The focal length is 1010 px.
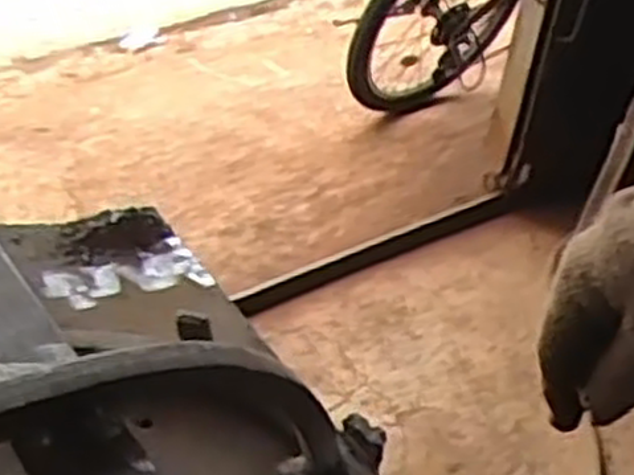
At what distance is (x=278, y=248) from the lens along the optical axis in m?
1.68

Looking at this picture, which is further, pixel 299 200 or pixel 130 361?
pixel 299 200

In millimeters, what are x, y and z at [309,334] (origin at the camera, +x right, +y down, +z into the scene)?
(-12, 147, 1530)

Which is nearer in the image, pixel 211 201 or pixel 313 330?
pixel 313 330

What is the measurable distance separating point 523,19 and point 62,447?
1.60 metres

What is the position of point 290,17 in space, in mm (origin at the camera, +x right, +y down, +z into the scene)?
(-67, -552, 2609)

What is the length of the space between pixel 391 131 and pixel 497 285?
49.9 centimetres

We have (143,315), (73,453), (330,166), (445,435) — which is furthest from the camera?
(330,166)

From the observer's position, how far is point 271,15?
2.61m

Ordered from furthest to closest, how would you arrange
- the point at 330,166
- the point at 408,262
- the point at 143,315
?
1. the point at 330,166
2. the point at 408,262
3. the point at 143,315

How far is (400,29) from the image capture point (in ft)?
6.59

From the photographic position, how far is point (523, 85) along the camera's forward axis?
1.74 m

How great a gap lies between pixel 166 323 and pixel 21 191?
4.879 feet

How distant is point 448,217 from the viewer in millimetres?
1773

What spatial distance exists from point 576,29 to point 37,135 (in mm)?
1033

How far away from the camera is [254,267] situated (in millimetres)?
1616

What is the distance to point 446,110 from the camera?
2123 millimetres

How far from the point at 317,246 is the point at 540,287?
38.2 cm

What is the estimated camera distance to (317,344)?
1517 millimetres

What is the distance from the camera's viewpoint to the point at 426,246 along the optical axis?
1.71 meters

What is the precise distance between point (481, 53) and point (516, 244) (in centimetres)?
48.6

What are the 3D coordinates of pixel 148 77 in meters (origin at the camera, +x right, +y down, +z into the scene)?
(-0.373, -0.353, 2.280)

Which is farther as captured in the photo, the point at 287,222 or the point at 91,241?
the point at 287,222
